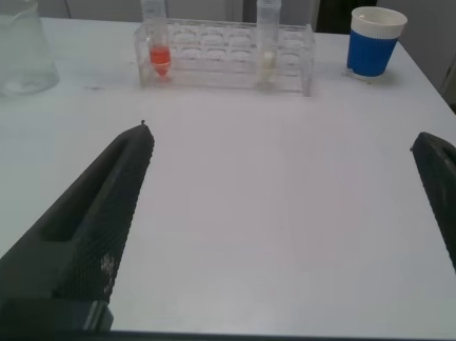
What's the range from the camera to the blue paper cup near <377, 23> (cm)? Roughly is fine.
51 cm
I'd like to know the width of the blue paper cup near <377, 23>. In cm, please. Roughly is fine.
6 cm
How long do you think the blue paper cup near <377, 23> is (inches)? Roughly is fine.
4 in
